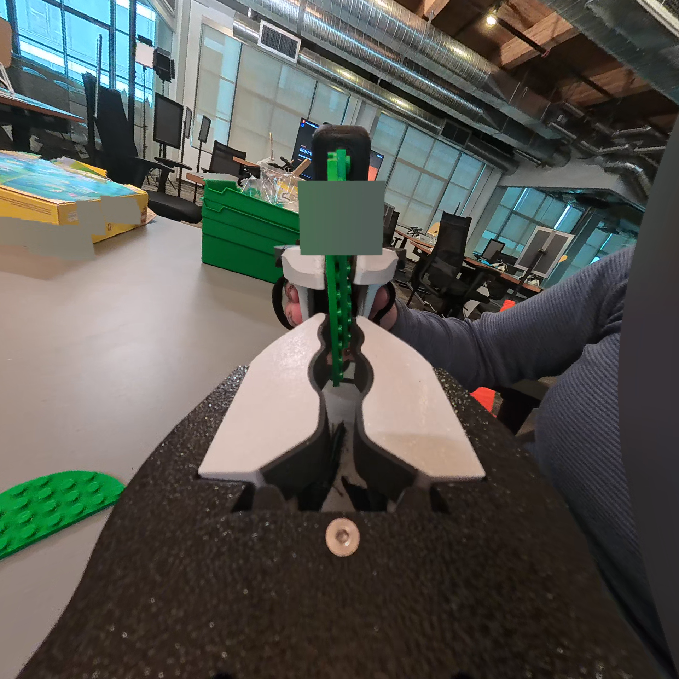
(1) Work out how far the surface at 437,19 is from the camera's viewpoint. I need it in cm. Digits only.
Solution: 390.1
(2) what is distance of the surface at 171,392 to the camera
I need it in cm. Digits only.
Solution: 22.3
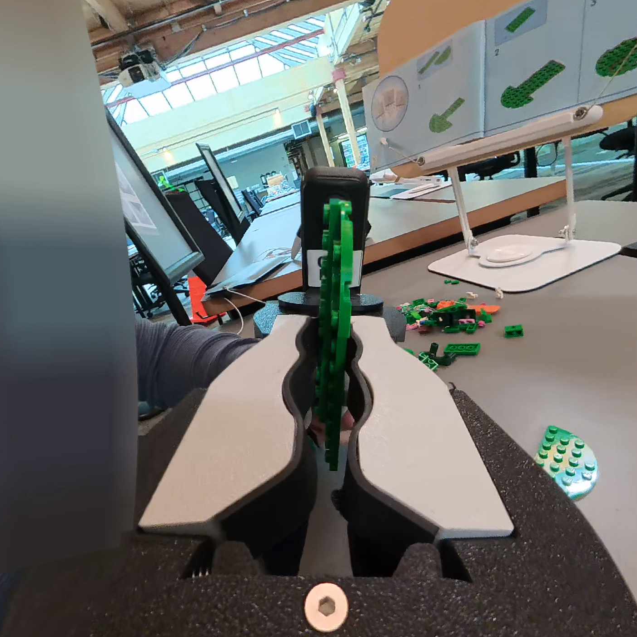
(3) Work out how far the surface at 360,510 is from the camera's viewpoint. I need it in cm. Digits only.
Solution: 6.8
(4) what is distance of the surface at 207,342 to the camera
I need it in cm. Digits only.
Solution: 37.1
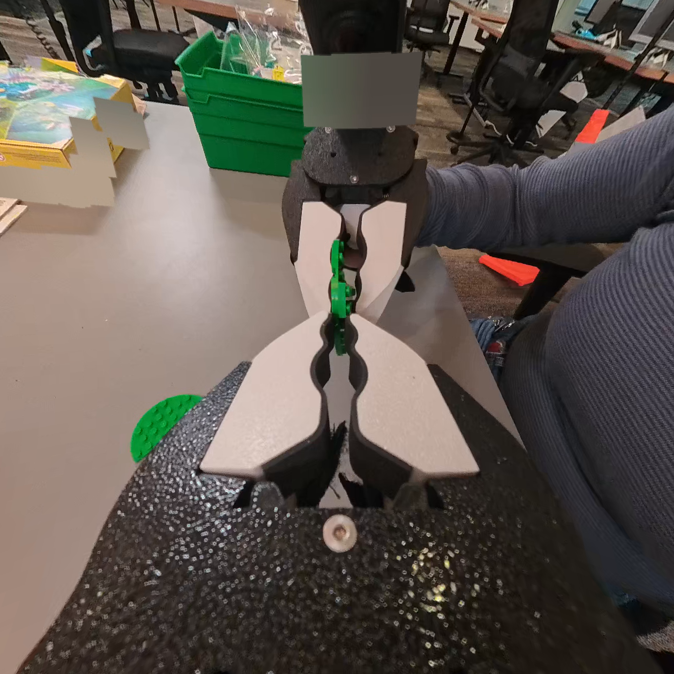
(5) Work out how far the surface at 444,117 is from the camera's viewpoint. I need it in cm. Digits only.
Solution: 305.6
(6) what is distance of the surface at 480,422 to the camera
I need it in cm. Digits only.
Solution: 7.5
